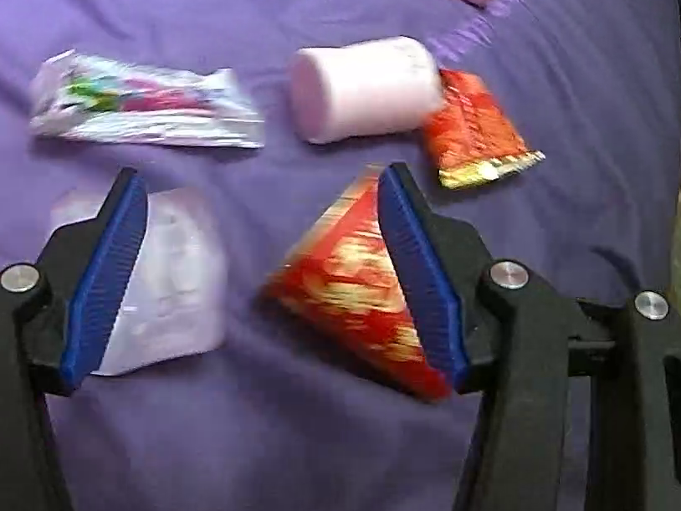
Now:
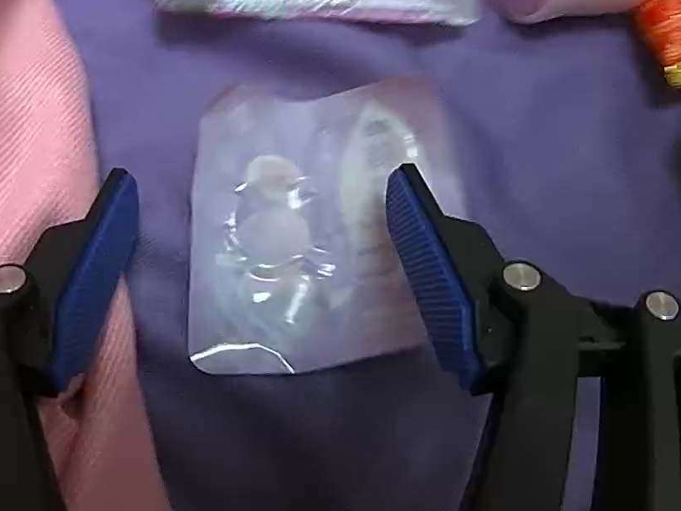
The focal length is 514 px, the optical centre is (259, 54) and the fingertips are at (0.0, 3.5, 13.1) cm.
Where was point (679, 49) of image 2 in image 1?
[455, 158]
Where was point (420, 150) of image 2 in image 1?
[199, 238]
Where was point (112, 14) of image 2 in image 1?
out of view
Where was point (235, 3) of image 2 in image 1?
[82, 131]
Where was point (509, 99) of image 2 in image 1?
[287, 202]
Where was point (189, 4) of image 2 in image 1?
[50, 131]
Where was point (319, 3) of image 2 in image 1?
[141, 132]
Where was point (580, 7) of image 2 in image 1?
[364, 130]
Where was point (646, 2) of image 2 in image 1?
[429, 122]
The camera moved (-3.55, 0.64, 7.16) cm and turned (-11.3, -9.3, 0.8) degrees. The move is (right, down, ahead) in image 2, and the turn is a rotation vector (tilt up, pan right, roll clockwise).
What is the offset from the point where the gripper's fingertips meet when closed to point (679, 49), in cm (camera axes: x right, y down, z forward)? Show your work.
Match in image 1: (455, 158)
Lens distortion: too large to triangulate
Estimated depth ≈ 16.5 cm
Right of the camera ≈ 18.0 cm
Down from the camera ≈ -0.2 cm
From the fingertips = (right, down, depth) − fingertips = (18.0, -0.2, 16.5) − (0.0, 3.5, 13.1) = (18.0, -3.7, 3.4) cm
Would the fingertips close on that exact spot? no
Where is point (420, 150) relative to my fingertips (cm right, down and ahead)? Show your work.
Match in image 1: (199, 238)
Lens distortion: small
Corrected for the turn = (199, 238) rotated by (11.3, 9.3, -0.8) degrees = (286, 129)
Shift in x = 286 − 420 = -134 px
Pixels from centre = 286 − 259 = 27 px
Depth = (focal length × move right − pixels from centre × move ahead) ÷ shift = (514 × (-3.55) − 27 × 7.16) ÷ (-134) = (-1824.7 − 193.32) ÷ (-134) = -2018.02 ÷ (-134) = 15.1 cm
Right of the camera ≈ 4.9 cm
Down from the camera ≈ 2.9 cm
From the fingertips = (right, down, depth) − fingertips = (4.9, 2.9, 15.1) − (0.0, 3.5, 13.1) = (4.9, -0.6, 2.0) cm
Would the fingertips close on that exact spot? no
